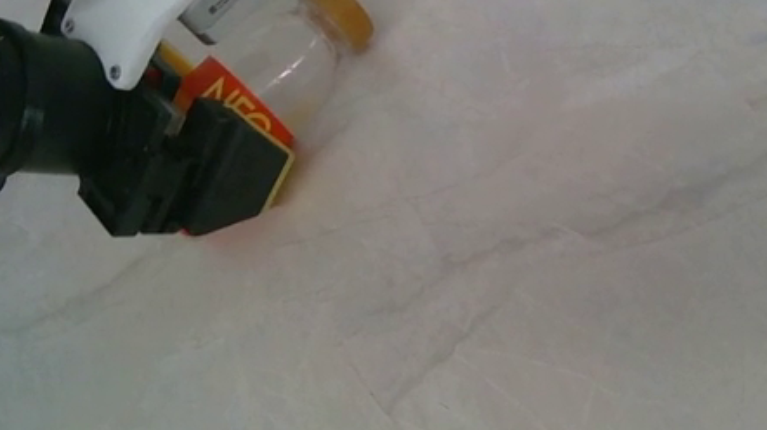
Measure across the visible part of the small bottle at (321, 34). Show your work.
True size ≈ 7.2 cm
Edge pixels: (259, 94), (357, 1)
Size in the image = √((357 − 259)² + (94 − 1)²) = 135 px
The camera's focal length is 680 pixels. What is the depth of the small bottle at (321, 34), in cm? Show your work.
Distance from the camera = focal length × true size / size in the image = 680 × 7.2 / 135 = 36.3 cm
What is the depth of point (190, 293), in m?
0.357
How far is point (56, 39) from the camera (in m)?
0.267
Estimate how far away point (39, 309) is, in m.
0.392
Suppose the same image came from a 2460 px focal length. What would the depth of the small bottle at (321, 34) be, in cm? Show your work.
Distance from the camera = focal length × true size / size in the image = 2460 × 7.2 / 135 = 131.2 cm
